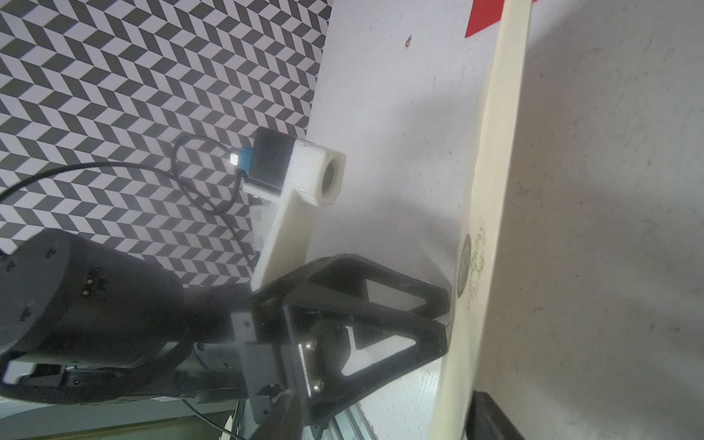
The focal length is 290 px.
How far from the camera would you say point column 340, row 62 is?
It's roughly 44.6 centimeters from the lens.

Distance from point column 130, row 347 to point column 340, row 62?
Looks like 41.9 centimeters.

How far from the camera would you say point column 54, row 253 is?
About 13.9 centimeters from the camera.

